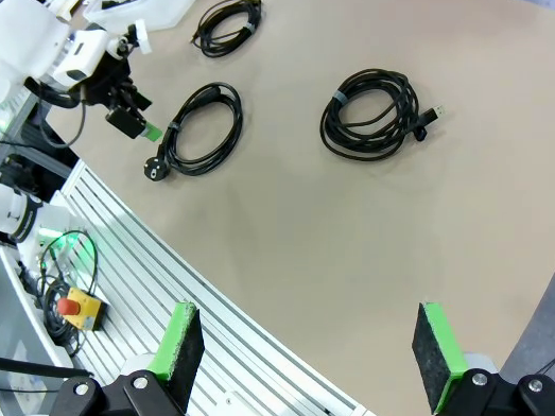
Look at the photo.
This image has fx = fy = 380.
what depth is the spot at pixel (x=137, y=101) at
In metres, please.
0.594m.

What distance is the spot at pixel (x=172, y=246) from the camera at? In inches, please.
22.1in.

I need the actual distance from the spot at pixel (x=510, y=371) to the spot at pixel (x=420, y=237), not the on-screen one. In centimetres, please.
97.5cm.

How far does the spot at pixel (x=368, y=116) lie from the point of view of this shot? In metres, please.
0.490m.

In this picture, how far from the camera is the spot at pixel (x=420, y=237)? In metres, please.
0.409m.

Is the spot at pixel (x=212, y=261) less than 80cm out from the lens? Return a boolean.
True

